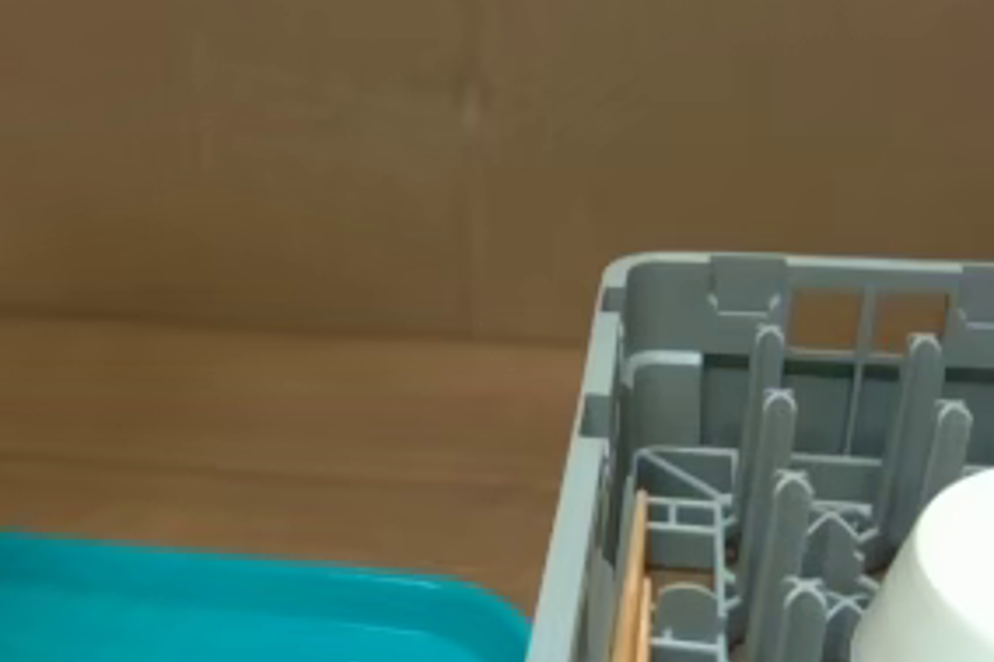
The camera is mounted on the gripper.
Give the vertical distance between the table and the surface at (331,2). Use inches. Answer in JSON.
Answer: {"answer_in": 6.9}
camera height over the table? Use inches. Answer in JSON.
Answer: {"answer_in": 10.1}
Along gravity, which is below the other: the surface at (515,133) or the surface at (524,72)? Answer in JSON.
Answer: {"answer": "surface at (515,133)"}
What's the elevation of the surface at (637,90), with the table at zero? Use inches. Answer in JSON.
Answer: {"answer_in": 5.3}
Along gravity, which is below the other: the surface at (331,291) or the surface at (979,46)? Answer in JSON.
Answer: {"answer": "surface at (331,291)"}
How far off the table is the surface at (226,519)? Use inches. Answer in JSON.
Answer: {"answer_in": 0.0}
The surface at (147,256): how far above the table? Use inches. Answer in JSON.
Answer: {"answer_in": 1.6}
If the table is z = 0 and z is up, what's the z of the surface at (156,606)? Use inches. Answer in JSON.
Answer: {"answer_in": 0.0}
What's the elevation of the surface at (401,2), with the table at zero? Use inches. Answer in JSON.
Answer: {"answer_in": 6.9}
